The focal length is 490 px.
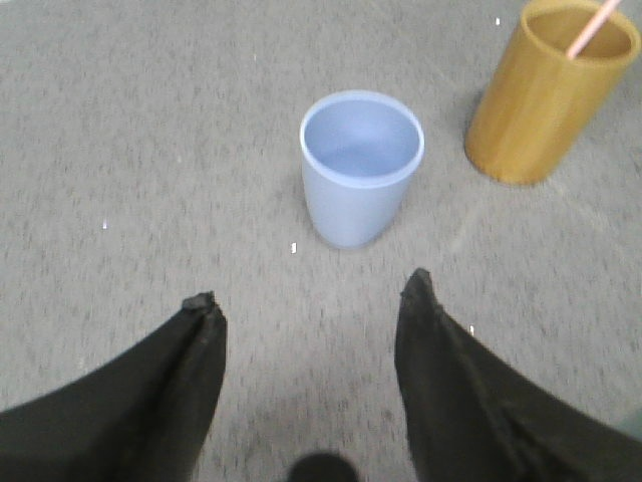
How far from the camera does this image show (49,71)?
47.8 centimetres

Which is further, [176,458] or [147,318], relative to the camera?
[147,318]

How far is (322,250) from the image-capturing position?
0.382 m

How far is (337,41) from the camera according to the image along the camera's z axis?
52.2 cm

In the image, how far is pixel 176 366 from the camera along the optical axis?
0.087 m

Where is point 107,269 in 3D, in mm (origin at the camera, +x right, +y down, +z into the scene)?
(-158, 38, 366)

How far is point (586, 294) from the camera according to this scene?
0.369 meters

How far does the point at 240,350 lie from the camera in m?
0.336

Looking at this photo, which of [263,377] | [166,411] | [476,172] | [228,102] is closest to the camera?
[166,411]

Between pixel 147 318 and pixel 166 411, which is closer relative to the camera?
pixel 166 411

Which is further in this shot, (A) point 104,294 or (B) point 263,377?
(A) point 104,294

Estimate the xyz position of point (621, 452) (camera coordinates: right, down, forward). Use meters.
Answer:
(0.039, 0.030, 0.064)

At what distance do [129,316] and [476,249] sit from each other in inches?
10.37

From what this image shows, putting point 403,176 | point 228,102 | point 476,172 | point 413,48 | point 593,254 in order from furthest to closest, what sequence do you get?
1. point 413,48
2. point 228,102
3. point 476,172
4. point 593,254
5. point 403,176

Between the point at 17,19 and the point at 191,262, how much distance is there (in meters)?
0.359

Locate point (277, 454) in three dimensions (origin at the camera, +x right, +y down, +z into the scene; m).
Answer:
(-0.027, 0.144, 0.302)

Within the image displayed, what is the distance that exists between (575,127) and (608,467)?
0.359 metres

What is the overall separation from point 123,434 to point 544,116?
0.362 metres

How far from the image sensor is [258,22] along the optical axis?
1.756ft

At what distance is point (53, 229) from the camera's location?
38.3 centimetres

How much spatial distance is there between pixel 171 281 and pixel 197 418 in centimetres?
27.9

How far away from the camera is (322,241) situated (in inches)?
15.20

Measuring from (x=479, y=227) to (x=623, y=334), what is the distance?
0.124 metres
